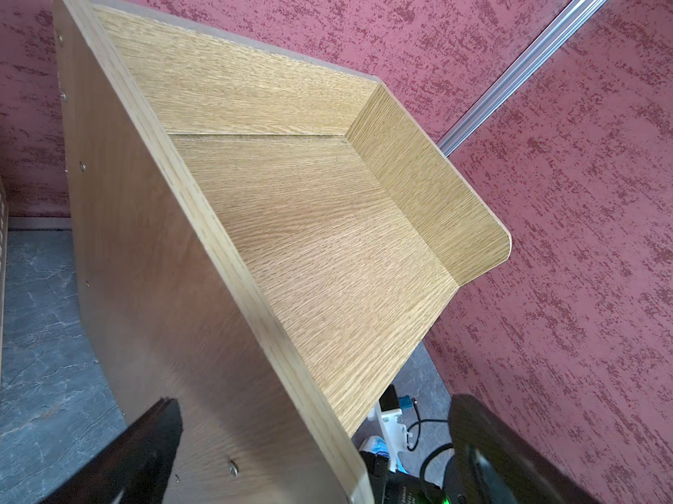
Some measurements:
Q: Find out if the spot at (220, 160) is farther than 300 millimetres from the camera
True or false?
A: false
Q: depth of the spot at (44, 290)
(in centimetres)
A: 36.7
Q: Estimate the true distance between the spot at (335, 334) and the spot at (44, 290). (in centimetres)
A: 43.4
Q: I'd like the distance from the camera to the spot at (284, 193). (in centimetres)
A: 26.5
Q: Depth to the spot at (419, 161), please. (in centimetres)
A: 34.9
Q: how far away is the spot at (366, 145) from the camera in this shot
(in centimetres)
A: 38.0
